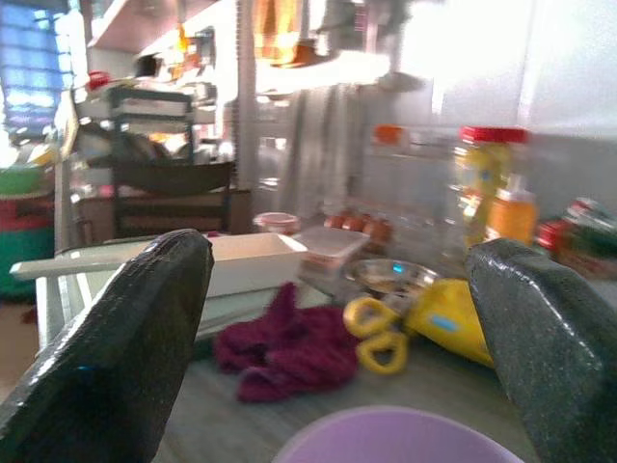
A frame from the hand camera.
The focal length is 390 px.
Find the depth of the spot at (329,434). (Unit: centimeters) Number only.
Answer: 22.8
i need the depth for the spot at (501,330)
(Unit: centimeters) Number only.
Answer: 8.2
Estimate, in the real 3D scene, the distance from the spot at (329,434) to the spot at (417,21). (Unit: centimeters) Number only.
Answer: 82.0
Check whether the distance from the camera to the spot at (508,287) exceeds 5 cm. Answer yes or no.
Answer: yes
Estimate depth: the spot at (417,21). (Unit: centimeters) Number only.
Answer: 80.4
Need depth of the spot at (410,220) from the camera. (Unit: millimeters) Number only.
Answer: 776
